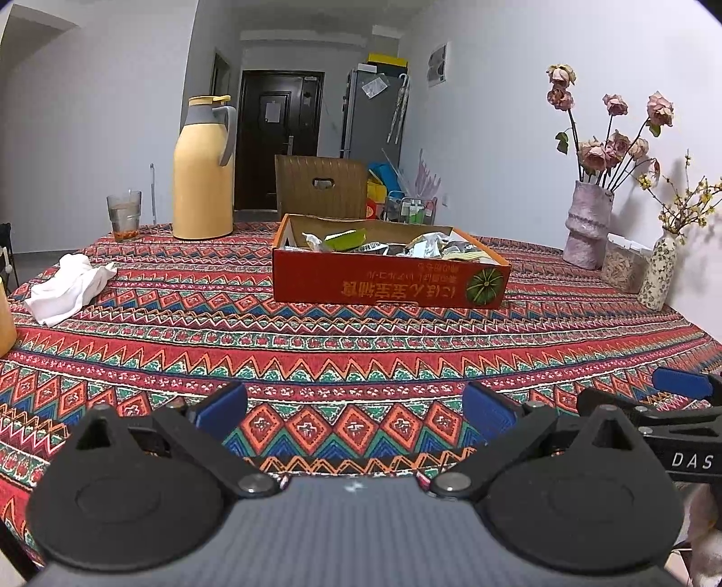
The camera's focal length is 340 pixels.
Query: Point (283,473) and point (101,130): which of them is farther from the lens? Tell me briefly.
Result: Looks like point (101,130).
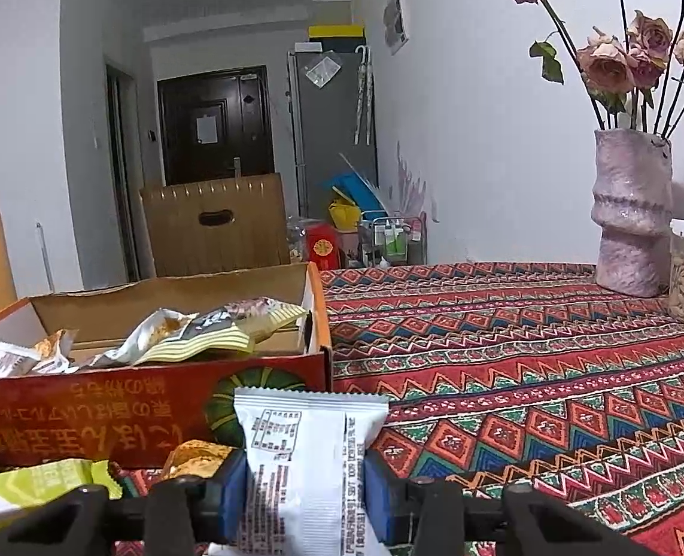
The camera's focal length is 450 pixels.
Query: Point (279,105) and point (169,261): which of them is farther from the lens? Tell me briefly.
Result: Looks like point (279,105).
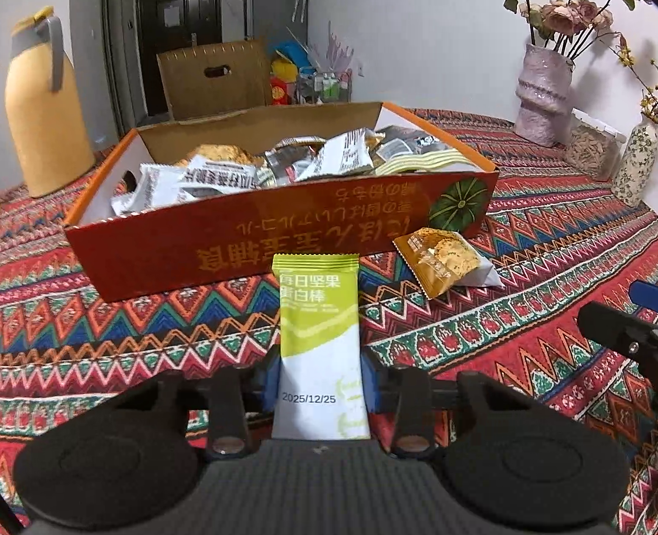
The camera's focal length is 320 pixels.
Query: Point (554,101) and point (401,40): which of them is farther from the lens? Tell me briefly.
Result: Looks like point (401,40).
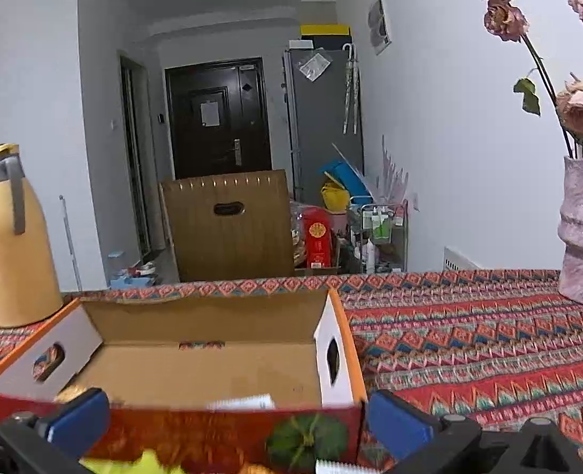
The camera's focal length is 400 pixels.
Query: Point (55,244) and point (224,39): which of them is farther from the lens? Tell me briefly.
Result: Looks like point (224,39).
